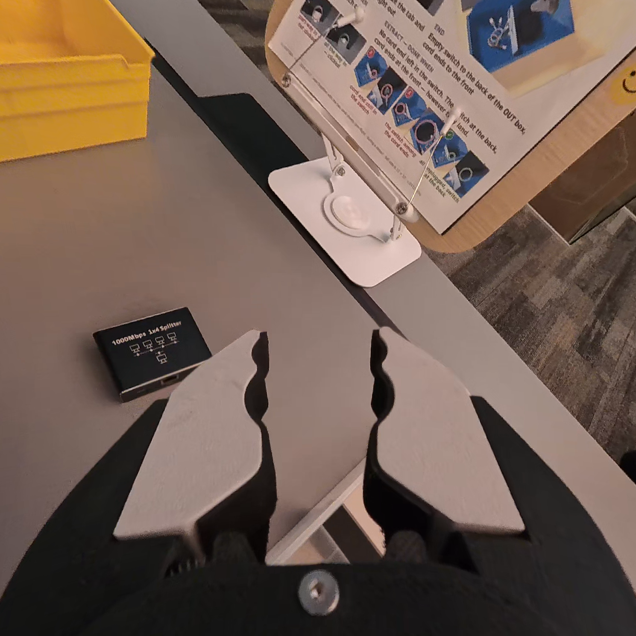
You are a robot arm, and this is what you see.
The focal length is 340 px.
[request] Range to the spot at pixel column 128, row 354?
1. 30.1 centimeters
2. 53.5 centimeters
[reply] 1
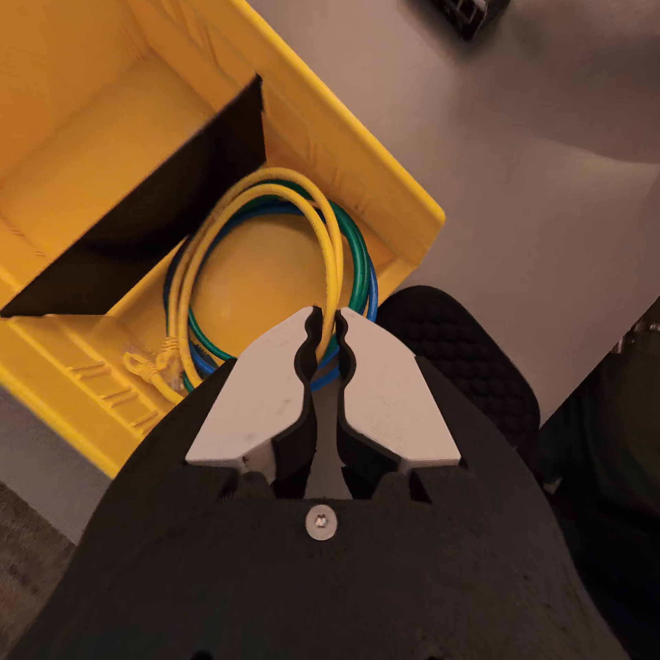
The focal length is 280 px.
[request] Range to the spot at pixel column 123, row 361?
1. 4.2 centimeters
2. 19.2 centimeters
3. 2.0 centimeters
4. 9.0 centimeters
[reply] 2
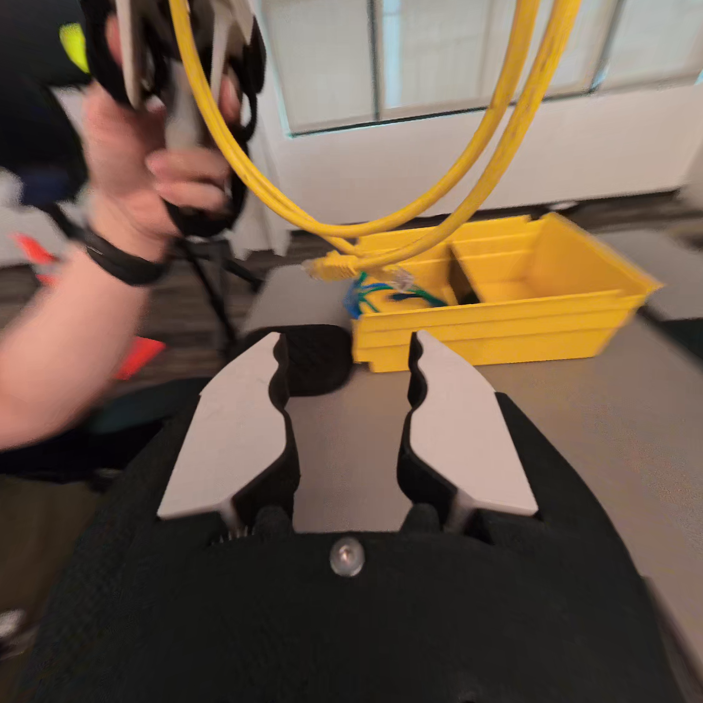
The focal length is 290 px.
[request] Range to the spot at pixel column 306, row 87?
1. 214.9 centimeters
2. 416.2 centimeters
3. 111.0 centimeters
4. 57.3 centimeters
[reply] 1
